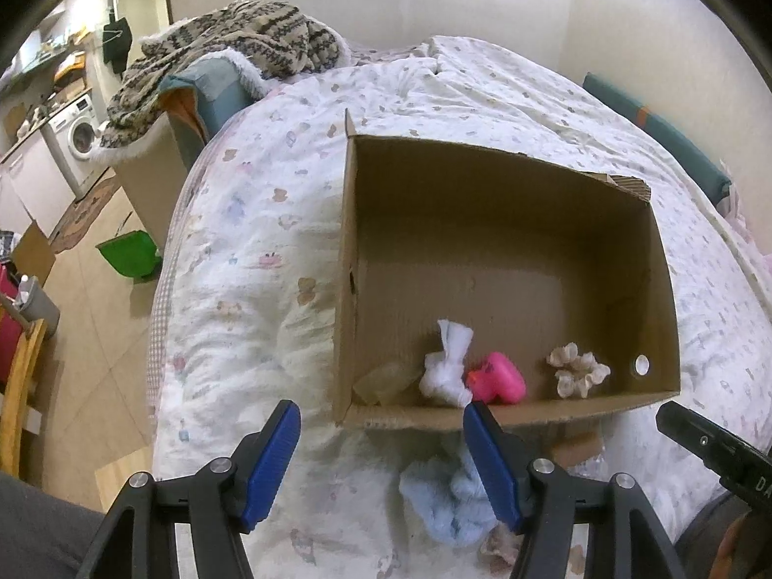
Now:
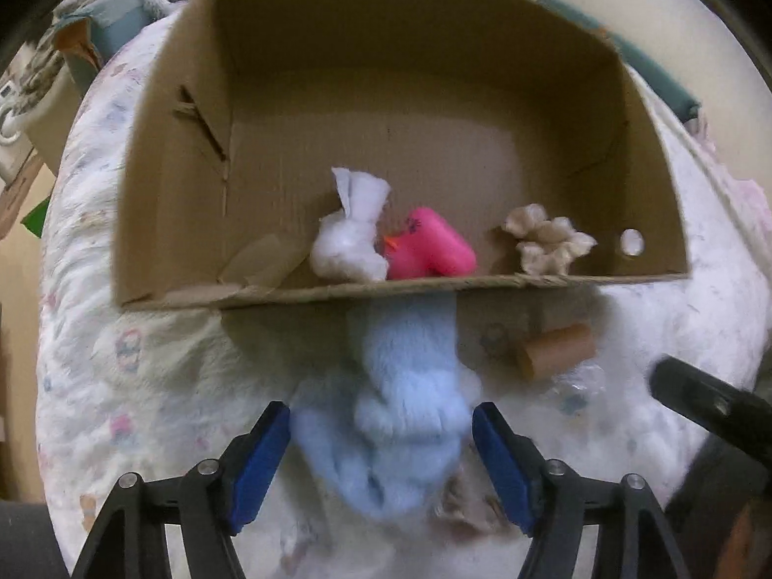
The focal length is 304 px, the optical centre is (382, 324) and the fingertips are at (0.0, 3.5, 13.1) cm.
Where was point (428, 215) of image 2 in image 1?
[498, 360]
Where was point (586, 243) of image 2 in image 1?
[603, 373]
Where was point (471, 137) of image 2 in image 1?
[530, 284]
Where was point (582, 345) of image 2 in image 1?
[592, 446]
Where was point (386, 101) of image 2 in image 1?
[471, 253]
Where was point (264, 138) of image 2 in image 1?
[384, 279]
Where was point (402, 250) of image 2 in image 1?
[479, 383]
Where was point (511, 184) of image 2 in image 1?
[556, 322]
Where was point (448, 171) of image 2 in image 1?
[513, 316]
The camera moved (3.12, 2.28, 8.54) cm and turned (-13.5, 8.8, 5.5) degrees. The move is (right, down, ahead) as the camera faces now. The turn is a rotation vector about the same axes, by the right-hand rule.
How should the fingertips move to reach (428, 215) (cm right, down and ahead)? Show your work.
Match in image 1: (498, 360)
Lens distortion: too large to triangulate
Estimated depth ≈ 14.4 cm
Right of the camera ≈ 2.3 cm
Down from the camera ≈ -5.4 cm
From the fingertips = (right, down, depth) - fingertips = (2.3, -5.4, 14.4) - (0.0, 3.5, 13.1) = (2.3, -8.9, 1.3) cm
Would the fingertips close on that exact spot? no
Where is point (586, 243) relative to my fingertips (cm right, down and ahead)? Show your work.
Match in image 1: (603, 373)
Lens distortion: too large to triangulate
Estimated depth ≈ 15.2 cm
Right of the camera ≈ 12.7 cm
Down from the camera ≈ -5.0 cm
From the fingertips = (right, down, depth) - fingertips = (12.7, -5.0, 15.2) - (0.0, 3.5, 13.1) = (12.7, -8.5, 2.1) cm
Would the fingertips close on that exact spot? no
